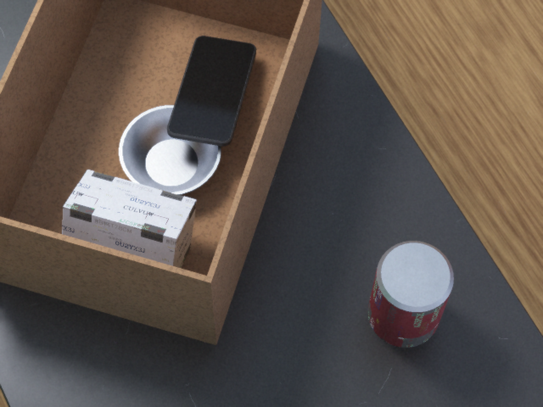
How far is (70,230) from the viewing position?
4.110ft

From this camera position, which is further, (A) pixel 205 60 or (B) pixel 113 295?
(A) pixel 205 60

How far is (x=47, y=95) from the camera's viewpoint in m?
1.341

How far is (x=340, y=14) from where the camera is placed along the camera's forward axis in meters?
2.252

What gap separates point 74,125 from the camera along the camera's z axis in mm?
1377

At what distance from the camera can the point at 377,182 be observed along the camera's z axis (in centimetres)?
135.5

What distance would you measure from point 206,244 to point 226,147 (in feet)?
0.386

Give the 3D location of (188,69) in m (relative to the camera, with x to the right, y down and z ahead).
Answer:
(-0.091, -0.148, 1.371)

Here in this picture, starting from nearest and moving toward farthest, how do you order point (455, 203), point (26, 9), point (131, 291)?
point (131, 291) → point (455, 203) → point (26, 9)

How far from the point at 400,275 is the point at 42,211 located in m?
0.399

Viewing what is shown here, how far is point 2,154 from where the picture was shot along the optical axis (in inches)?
49.43

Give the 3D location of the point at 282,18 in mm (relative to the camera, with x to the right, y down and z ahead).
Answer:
(13, -207, 1395)

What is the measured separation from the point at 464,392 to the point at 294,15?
0.451 m

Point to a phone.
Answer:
[212, 91]

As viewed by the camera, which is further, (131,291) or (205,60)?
(205,60)

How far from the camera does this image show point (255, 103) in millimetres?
1392

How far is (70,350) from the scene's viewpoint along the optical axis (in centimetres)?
126.8

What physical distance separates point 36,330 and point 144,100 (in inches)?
11.35

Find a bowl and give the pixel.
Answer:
[165, 154]
